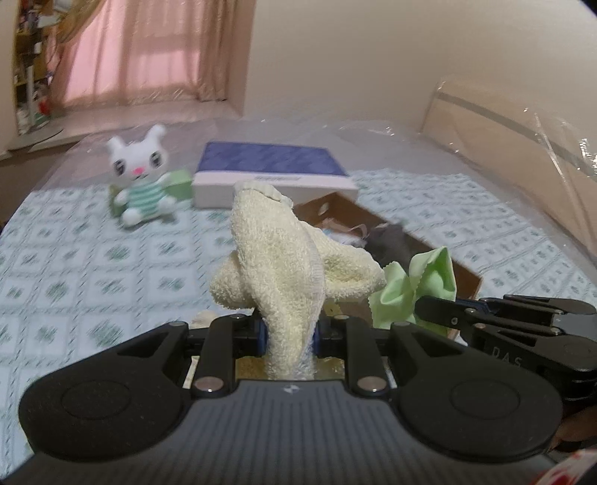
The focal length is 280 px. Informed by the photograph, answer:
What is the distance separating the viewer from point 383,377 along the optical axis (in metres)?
0.06

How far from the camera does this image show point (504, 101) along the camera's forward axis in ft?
3.57

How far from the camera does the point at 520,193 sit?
1.04m

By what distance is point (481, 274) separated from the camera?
19.07 inches

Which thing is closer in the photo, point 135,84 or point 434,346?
point 434,346

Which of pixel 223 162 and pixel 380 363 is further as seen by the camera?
pixel 223 162

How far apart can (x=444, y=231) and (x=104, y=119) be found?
5.682 feet

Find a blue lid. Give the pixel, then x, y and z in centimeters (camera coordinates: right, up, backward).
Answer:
(272, 168), at (-4.1, 15.8, -62.9)

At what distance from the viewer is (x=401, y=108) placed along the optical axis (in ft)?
5.05

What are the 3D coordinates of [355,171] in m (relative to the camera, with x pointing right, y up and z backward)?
(0.200, 0.203, -0.838)

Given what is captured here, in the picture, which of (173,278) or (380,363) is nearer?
(380,363)

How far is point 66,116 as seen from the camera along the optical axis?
4.441 feet

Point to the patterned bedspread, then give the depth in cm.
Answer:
(75, 269), 36.0 cm

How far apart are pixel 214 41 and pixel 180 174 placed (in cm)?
151.4

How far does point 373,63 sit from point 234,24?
91.3 centimetres

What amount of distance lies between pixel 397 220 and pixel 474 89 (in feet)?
4.56

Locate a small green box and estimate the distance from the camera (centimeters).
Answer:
(181, 187), 56.9 centimeters

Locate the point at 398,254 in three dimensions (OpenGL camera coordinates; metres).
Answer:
(0.149, -0.024, -0.366)

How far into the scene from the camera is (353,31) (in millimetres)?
1168

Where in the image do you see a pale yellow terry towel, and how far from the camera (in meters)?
(276, 257), 0.128 meters

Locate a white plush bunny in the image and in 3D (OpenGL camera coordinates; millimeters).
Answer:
[140,179], at (-281, 106, -459)

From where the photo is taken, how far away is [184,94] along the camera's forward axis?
172.5 cm
